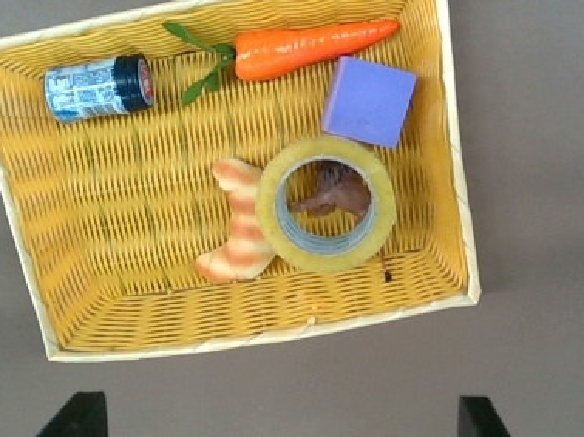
Looking through the wrist camera, the vertical separation between the gripper's forward line and the yellow basket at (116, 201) is 0.5 centimetres up.
The lateral shift required before the jaws line up with the yellow basket is 18.3 centimetres to the left.
The arm's lateral step to align the jaws with the tape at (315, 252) is 0.4 centimetres to the right.
The approach depth from the fingertips to the tape is about 32.7 centimetres.
